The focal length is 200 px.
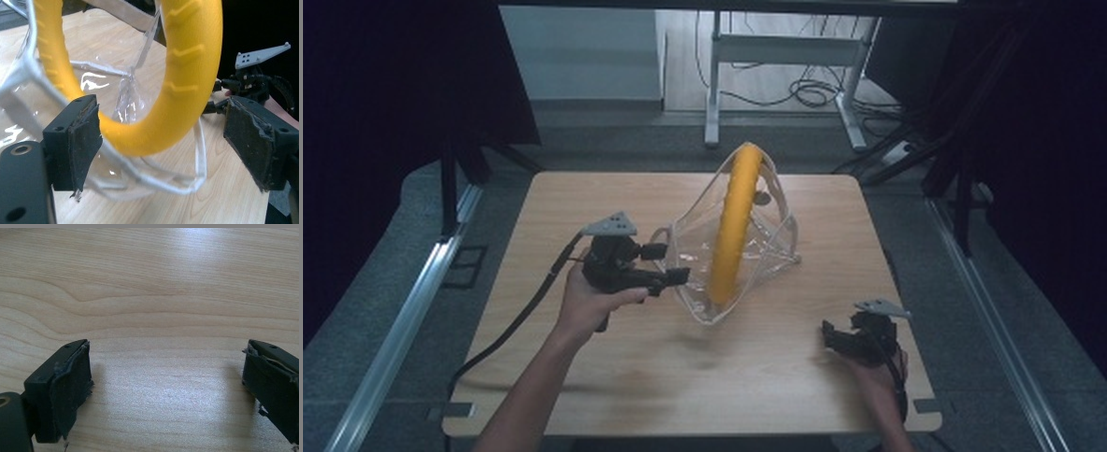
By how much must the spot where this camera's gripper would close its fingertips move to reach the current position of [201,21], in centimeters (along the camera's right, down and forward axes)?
(2.8, -5.3, 2.1)

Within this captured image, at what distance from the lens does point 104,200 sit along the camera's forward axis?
26.3 cm

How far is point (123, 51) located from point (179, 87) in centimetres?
38.9

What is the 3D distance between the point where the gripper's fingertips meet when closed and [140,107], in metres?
0.290

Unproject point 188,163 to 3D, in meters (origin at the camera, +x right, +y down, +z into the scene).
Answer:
(0.064, 0.086, 0.337)

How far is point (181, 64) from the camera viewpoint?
0.464 ft

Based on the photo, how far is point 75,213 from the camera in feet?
0.801

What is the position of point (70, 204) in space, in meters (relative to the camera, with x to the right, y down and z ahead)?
(-0.098, 0.114, 0.249)

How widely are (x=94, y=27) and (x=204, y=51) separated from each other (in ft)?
1.588

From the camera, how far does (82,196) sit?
25.9 centimetres

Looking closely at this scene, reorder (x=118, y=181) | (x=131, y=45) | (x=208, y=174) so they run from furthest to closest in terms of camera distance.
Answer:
(x=131, y=45) > (x=208, y=174) > (x=118, y=181)

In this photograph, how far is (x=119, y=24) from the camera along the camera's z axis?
23.24 inches

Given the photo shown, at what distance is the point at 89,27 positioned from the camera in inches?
21.03

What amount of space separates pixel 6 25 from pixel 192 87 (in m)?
1.906

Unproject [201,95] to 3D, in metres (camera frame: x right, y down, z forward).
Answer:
(0.038, -0.012, 0.150)

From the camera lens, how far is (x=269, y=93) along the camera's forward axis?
15.67 inches

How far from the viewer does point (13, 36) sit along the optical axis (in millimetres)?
429

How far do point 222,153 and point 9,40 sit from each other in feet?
1.583

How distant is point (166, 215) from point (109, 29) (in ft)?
1.584

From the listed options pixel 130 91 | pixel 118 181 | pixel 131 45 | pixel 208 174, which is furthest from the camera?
pixel 131 45

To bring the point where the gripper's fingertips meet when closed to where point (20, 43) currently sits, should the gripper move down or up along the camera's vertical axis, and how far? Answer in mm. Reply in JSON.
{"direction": "up", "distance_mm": 139}

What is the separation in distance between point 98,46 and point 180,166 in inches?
13.54

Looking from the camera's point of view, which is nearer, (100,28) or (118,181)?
(118,181)

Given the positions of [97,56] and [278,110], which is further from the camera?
[97,56]

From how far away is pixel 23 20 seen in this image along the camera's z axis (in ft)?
5.373

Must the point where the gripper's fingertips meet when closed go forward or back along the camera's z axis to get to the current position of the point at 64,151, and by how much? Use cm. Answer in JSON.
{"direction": "back", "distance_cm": 3.4}
